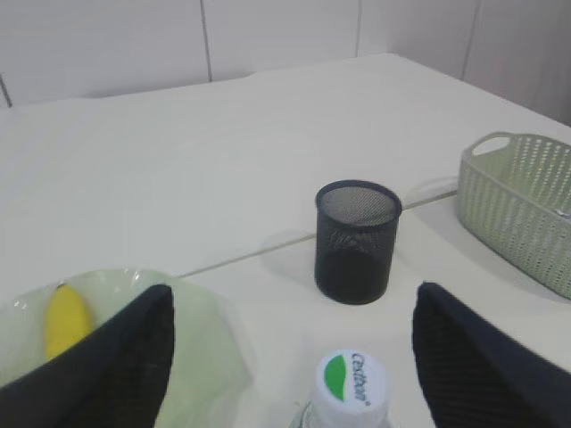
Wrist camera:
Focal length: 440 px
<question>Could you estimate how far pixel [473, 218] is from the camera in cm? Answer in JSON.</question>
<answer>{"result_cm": 52.6}</answer>
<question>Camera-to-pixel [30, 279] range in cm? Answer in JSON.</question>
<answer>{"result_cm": 47.2}</answer>
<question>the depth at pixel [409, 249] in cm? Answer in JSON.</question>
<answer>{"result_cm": 52.1}</answer>
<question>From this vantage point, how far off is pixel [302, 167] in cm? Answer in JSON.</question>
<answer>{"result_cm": 67.5}</answer>
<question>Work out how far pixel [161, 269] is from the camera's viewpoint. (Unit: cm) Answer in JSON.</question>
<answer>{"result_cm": 48.6}</answer>
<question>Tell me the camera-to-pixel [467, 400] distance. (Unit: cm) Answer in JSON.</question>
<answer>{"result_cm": 8.9}</answer>
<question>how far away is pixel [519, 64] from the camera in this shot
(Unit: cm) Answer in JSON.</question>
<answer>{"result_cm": 149.1}</answer>
